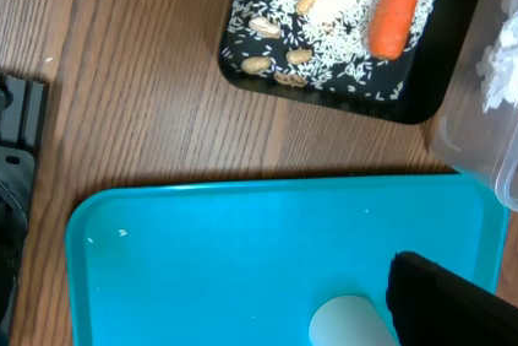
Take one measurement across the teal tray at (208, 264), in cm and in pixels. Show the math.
Real span ≈ 41.6 cm
Edge pixels: (69, 271), (501, 254)
Apparent span = √((501 - 69)² + (271 - 254)²) = 432 px
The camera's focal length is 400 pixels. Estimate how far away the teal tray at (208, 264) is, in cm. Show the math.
Distance = focal length × real span / apparent span = 400 × 41.6 / 432 = 38.5 cm
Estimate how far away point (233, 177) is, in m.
0.36
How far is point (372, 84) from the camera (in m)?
0.35
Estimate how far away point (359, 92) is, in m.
0.35
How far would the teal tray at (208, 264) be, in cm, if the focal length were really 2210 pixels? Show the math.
Distance = focal length × real span / apparent span = 2210 × 41.6 / 432 = 212.8 cm
